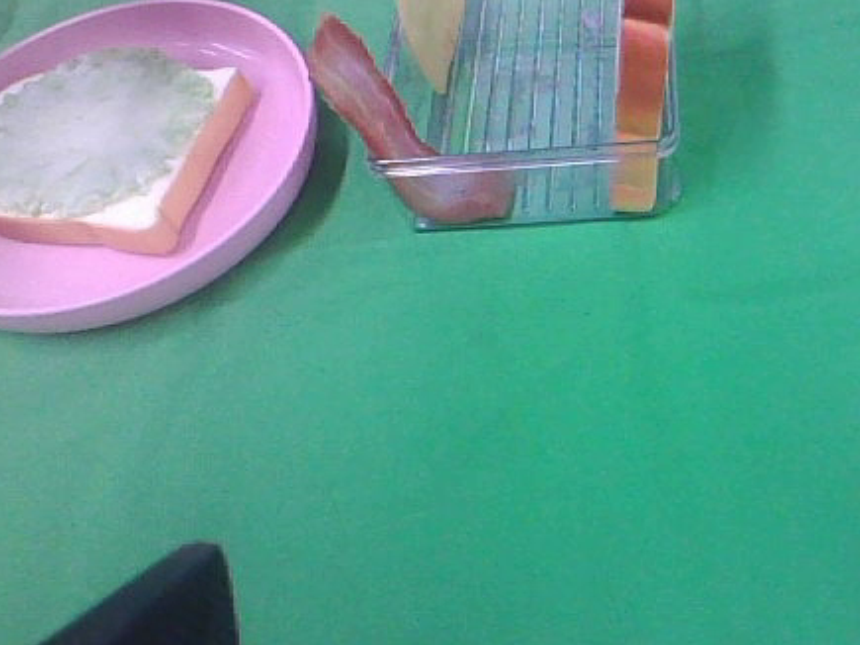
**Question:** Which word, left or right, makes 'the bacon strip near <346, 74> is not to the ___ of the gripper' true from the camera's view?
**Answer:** right

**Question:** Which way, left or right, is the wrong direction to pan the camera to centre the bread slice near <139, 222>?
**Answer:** right

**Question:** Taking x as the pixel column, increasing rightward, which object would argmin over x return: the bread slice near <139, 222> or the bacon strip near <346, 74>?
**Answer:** the bread slice

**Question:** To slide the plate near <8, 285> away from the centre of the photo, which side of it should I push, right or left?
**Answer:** right

